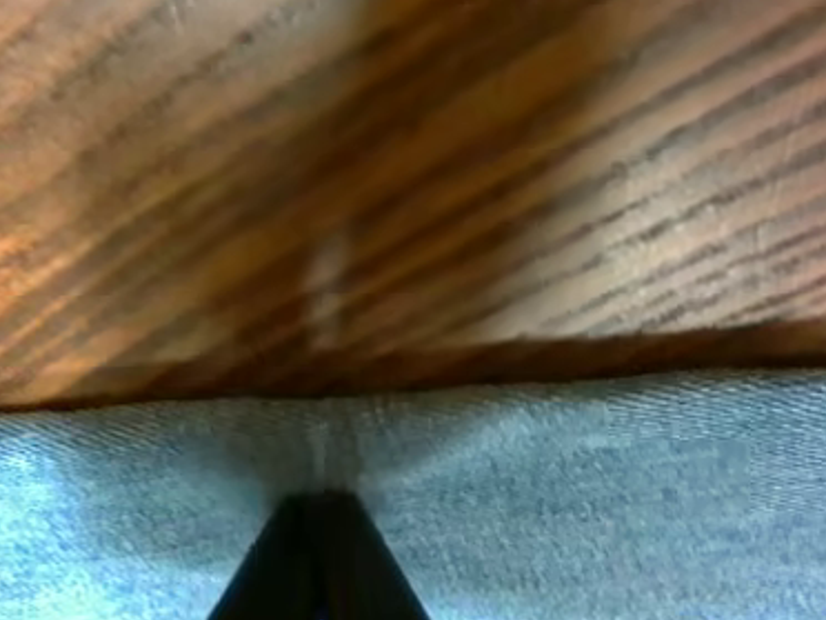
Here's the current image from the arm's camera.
Centering the tool tip on the jeans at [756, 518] calls for a sideways translation of 5.3 cm to the right.
